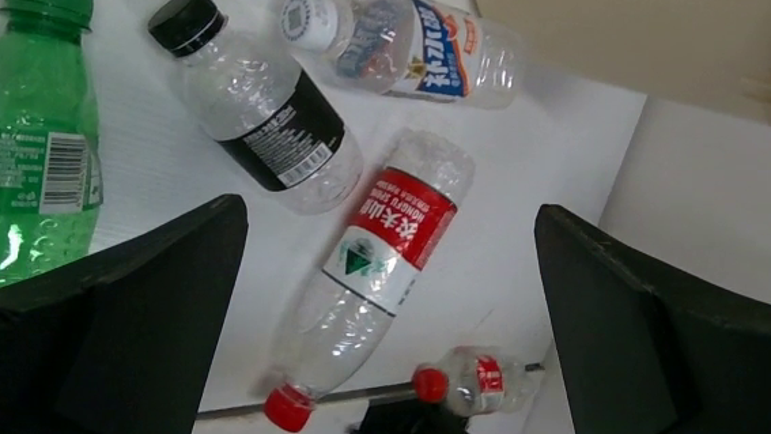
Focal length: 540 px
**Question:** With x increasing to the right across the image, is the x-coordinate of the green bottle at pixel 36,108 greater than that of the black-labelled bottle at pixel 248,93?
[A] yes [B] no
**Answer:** [B] no

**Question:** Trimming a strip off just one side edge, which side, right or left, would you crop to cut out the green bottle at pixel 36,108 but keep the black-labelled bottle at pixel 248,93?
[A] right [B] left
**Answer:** [B] left

